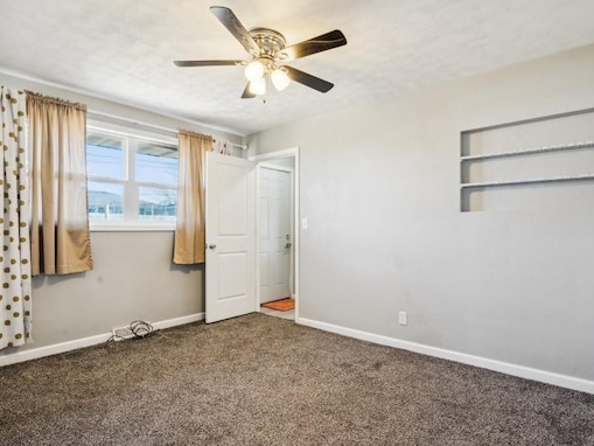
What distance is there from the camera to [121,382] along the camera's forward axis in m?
2.67

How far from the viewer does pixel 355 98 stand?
139 inches

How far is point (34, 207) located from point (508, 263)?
3.90m

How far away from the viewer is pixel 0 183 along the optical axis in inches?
112

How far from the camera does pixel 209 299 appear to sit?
420cm

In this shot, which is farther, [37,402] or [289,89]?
[289,89]

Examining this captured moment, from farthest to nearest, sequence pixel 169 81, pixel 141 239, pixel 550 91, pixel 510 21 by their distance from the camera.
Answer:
pixel 141 239 → pixel 169 81 → pixel 550 91 → pixel 510 21

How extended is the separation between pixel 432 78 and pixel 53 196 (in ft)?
11.3

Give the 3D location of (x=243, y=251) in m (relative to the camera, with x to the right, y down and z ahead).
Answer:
(-0.68, 0.36, 4.60)

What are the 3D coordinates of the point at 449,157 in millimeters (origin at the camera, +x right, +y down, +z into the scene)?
(1331, -574, 3122)

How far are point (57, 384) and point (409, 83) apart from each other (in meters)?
3.65

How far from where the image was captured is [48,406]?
230 centimetres

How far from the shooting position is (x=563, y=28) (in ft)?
7.48

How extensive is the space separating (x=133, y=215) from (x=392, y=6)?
3108 mm

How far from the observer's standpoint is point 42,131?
3.12m

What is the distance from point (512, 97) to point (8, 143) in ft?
13.1

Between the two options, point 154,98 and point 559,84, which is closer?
point 559,84

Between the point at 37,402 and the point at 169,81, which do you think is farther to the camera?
the point at 169,81

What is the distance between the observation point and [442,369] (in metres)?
2.88

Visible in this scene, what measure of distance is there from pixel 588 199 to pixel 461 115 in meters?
1.14

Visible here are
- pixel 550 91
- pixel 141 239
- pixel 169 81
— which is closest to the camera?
pixel 550 91

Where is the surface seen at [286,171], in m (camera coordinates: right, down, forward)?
(-0.16, -0.82, 5.72)

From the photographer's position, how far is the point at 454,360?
306 cm
